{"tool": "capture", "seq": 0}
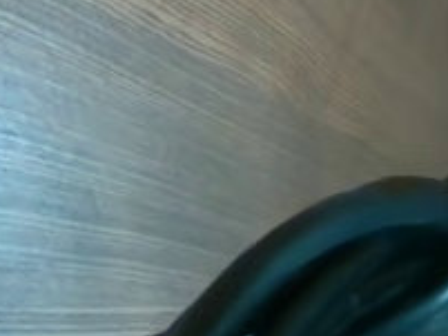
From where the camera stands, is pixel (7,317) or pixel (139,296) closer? pixel (7,317)
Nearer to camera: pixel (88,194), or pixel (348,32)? pixel (88,194)
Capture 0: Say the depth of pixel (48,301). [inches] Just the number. 11.0
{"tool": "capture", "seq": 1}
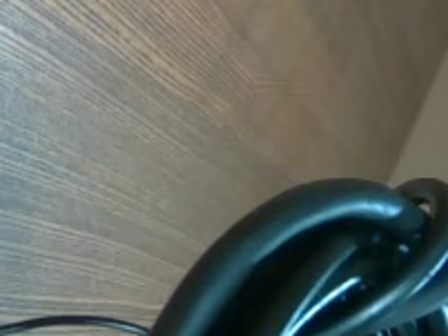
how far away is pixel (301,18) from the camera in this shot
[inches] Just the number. 19.3
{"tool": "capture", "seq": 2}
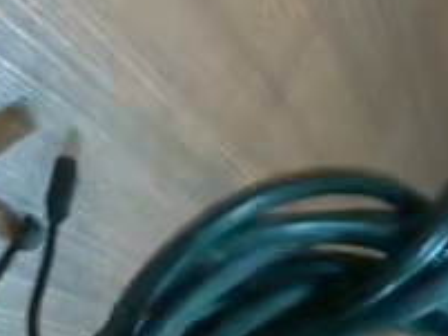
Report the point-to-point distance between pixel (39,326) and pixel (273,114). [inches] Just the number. 6.9
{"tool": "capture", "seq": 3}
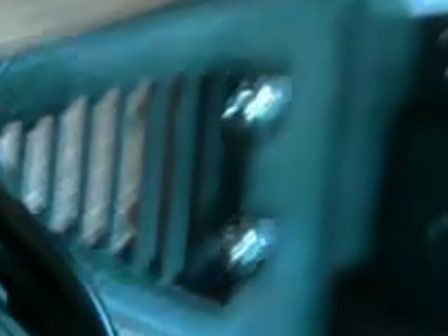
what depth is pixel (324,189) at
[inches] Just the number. 4.2
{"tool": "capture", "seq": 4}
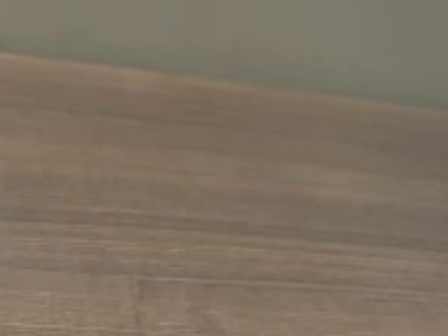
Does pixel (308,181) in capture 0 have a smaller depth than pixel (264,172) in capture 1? Yes.
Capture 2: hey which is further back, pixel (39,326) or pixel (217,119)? pixel (217,119)
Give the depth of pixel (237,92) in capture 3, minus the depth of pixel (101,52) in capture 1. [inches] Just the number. -7.7
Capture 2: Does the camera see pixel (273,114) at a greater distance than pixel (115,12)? Yes.
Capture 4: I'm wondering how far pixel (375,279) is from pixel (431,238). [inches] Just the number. 2.9
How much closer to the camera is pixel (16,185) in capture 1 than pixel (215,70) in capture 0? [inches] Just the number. 2.1
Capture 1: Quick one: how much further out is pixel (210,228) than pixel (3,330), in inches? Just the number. 6.7
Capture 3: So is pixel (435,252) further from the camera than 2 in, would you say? Yes.
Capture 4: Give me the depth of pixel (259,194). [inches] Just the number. 19.6
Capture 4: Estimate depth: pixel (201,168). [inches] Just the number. 20.0
